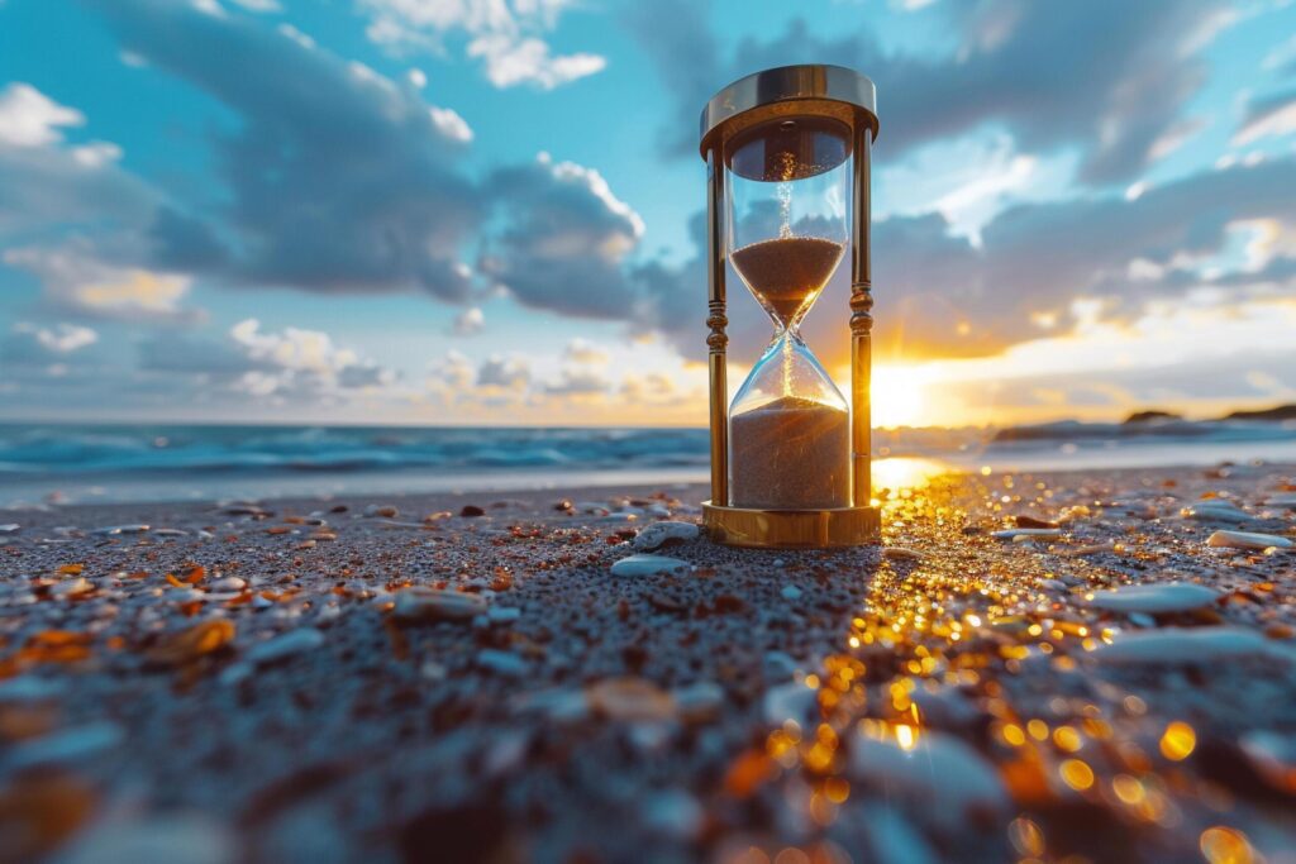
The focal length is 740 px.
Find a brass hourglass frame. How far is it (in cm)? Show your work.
Location: (715, 135)
Opposite edges: (790, 68), (794, 547)
Span in the image = √((794 − 790)² + (547 − 68)²) = 479 px
Physical span ≈ 14.9 cm
Depth = focal length × physical span ÷ span in the image = 740 × 14.9 ÷ 479 = 23.0 cm
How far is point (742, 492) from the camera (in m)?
0.243
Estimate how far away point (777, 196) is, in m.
0.235
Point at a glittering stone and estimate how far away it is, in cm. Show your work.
Location: (1154, 598)
Opposite edges: (1090, 601), (1219, 595)
Span in the image = √((1219 − 1090)² + (601 − 595)²) = 129 px
Physical span ≈ 2.7 cm
Depth = focal length × physical span ÷ span in the image = 740 × 2.7 ÷ 129 = 15.5 cm
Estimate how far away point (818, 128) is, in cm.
23.0
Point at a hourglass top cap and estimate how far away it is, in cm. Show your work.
Location: (790, 100)
Opposite edges: (703, 113), (876, 89)
Span in the image = √((876 − 703)² + (113 − 89)²) = 175 px
Physical span ≈ 5.3 cm
Depth = focal length × physical span ÷ span in the image = 740 × 5.3 ÷ 175 = 22.4 cm
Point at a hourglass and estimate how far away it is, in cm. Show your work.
Location: (787, 268)
Opposite edges: (791, 66), (791, 544)
Span in the image = 544 − 66 = 478 px
Physical span ≈ 15.2 cm
Depth = focal length × physical span ÷ span in the image = 740 × 15.2 ÷ 478 = 23.5 cm
